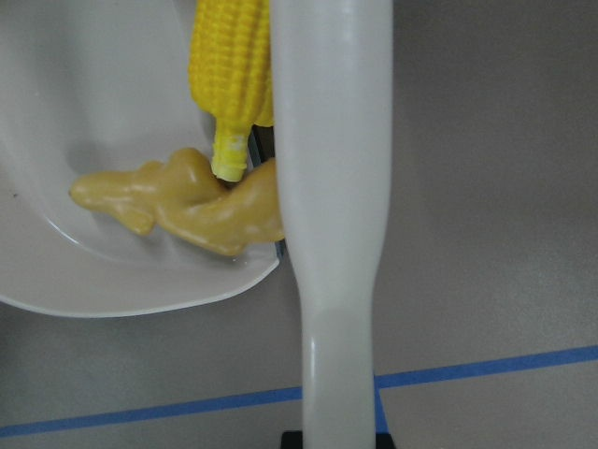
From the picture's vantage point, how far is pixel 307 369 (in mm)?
129

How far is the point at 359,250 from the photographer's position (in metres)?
0.124

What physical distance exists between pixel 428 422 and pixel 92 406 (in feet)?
0.795

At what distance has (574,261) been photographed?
239 millimetres

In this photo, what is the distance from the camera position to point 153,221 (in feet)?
0.772

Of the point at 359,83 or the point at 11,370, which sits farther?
the point at 11,370

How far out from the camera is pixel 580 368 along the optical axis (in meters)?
0.258

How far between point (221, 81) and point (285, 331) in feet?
0.529

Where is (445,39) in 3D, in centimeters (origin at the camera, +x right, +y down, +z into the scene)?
(7.1, -9.0, 21.2)

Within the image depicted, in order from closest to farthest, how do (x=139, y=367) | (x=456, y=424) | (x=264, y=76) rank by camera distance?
(x=264, y=76) < (x=456, y=424) < (x=139, y=367)

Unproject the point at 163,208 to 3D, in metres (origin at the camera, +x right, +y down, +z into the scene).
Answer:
(-0.073, -0.008, 0.229)

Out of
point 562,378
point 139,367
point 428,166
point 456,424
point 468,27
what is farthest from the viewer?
point 139,367

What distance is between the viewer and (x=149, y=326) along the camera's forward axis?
11.50 inches

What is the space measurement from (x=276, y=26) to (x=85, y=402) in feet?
1.033

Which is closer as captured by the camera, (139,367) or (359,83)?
(359,83)

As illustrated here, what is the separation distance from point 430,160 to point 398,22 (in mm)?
71

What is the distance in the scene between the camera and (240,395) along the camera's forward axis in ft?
0.984

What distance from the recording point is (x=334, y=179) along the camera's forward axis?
0.393 feet

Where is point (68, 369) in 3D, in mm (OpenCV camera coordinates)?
(-169, 106, 314)

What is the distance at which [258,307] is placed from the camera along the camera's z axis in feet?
0.904

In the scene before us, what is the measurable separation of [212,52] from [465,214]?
6.12 inches

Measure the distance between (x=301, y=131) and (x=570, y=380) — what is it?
0.248 meters

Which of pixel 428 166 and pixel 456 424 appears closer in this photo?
pixel 428 166
